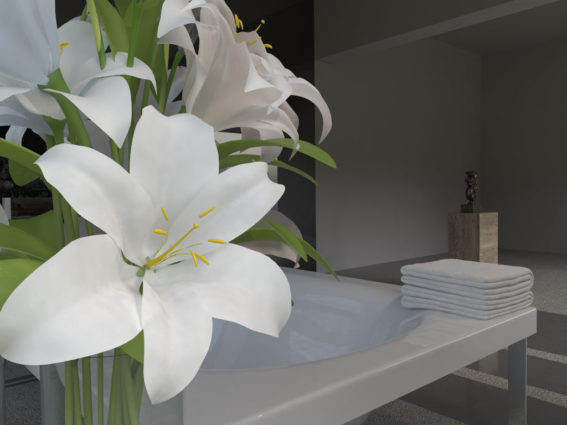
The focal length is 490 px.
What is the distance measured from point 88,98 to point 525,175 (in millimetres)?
7772

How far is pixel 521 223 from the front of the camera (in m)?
7.27

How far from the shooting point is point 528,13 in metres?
5.85

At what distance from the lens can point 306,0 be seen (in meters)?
5.19

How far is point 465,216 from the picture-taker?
165 inches

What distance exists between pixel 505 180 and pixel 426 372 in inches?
276

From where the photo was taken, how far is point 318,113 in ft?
17.5

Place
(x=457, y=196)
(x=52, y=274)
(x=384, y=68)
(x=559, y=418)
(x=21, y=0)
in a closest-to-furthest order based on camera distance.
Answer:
(x=52, y=274), (x=21, y=0), (x=559, y=418), (x=384, y=68), (x=457, y=196)

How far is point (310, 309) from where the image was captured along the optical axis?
2.09 meters

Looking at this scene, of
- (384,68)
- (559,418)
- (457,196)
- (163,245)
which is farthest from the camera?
(457,196)

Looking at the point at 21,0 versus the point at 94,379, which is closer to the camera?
the point at 21,0

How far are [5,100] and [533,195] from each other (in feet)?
25.3

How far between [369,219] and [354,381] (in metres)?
5.02

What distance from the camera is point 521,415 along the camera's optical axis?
163 centimetres

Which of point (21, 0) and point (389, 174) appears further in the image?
point (389, 174)

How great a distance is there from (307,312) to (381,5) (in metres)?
3.52

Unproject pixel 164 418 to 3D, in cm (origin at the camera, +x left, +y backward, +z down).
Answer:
(11, -47, 20)

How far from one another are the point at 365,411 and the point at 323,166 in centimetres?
447

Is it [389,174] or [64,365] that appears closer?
[64,365]

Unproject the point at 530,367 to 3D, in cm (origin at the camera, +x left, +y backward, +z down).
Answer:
(-124, -246, 80)

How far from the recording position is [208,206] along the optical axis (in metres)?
0.38

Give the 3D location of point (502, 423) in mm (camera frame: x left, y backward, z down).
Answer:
(-834, -1869, 821)

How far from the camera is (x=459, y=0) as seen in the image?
4011 mm
